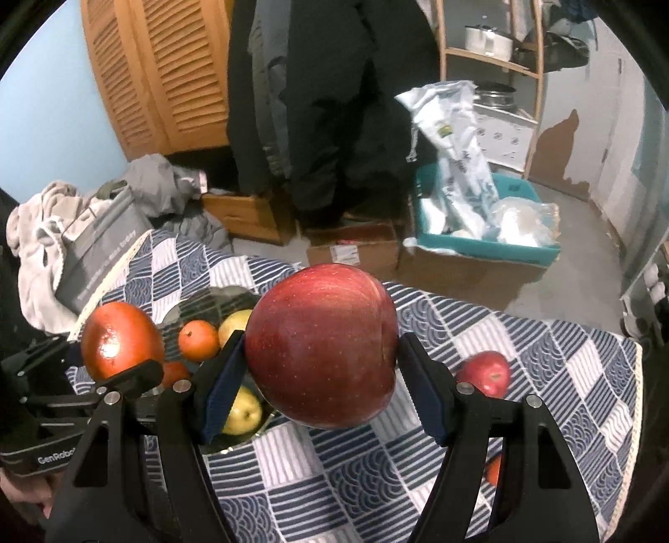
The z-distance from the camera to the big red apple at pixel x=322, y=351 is 80 millimetres.
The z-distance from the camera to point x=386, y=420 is 253 millimetres.
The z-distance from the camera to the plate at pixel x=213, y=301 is 399 millimetres.
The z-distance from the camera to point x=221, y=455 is 243 millimetres.
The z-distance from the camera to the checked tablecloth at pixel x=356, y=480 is 208 millimetres.
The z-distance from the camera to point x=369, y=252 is 738 millimetres.
